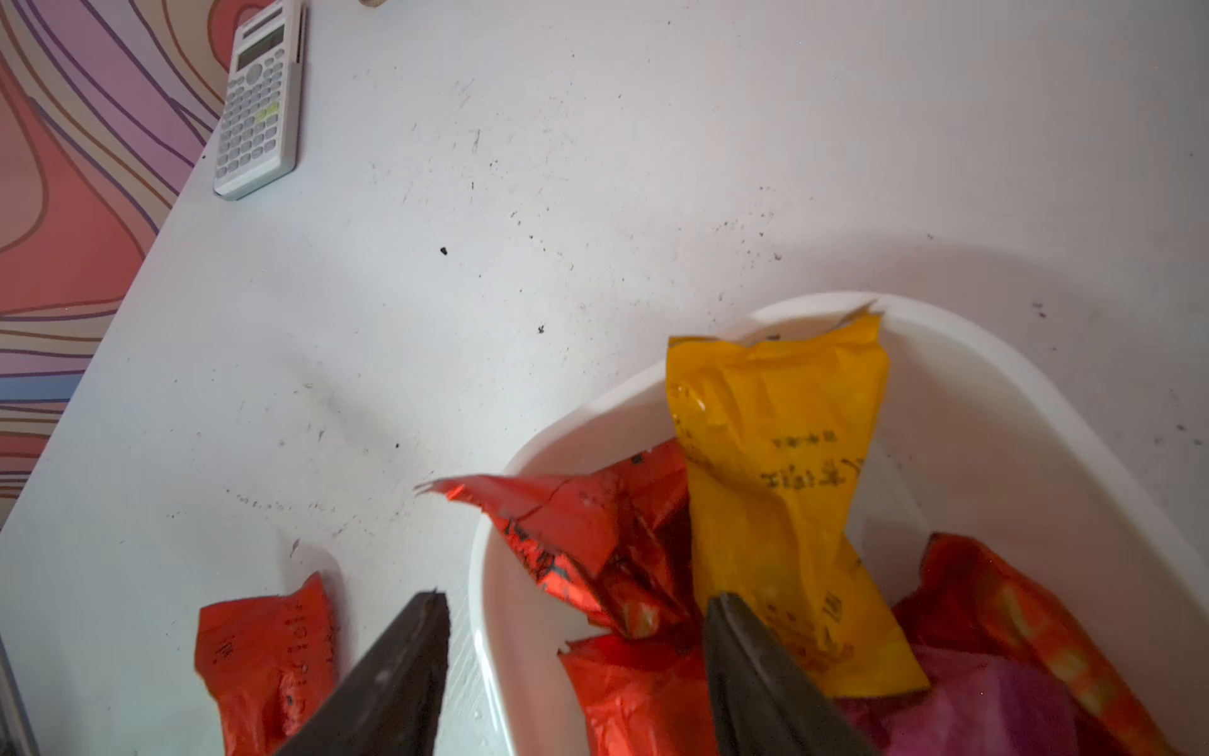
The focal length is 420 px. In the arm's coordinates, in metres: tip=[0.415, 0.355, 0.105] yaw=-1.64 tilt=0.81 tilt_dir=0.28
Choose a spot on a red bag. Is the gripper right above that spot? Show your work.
Red bag: at (262, 657)
Spot straight below the gripper: (625, 594)
Error right in the image ≈ -0.186 m
Error up in the image ≈ -0.043 m
Image right, in the arm's axes = (cos(yaw), sin(yaw)) = (cos(-1.64), sin(-1.64)) = (-0.069, -0.998)
Image up, in the arm's axes = (-sin(yaw), cos(yaw)) = (0.998, -0.069)
Move = error right × image right + error up × image up = -0.186 × (-0.069, -0.998) + (-0.043) × (0.998, -0.069) = (-0.030, 0.189) m
Goal = tip + move = (0.415, 0.355) + (-0.030, 0.189) = (0.385, 0.544) m
Length of the move = √((-0.030)² + 0.189²) = 0.191 m
Lined up (within 0.02 m)? 0.191 ≥ 0.02, so no
